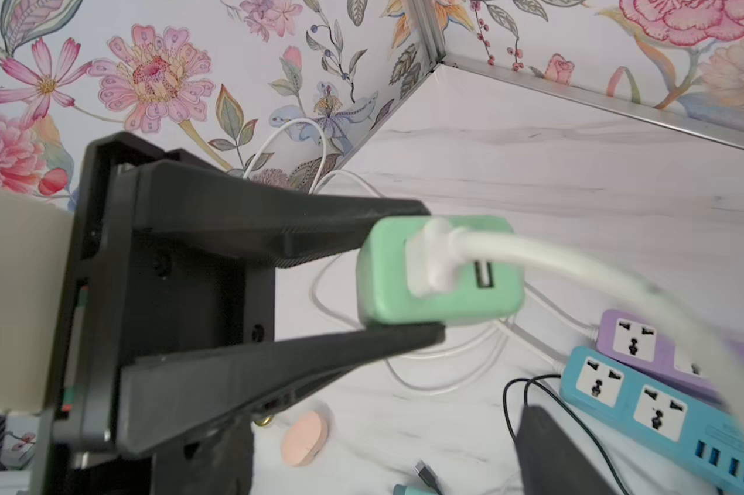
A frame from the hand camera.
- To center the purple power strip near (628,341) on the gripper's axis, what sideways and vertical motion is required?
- 9.7 inches right, 7.6 inches down
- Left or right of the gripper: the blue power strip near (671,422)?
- right
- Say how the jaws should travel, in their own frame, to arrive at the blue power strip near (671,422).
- 10.0 inches right, 8.6 inches down, 6.7 inches forward
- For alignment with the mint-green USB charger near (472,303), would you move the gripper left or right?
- right
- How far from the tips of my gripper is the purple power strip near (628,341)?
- roughly 15.5 inches
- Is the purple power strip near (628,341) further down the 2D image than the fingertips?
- no
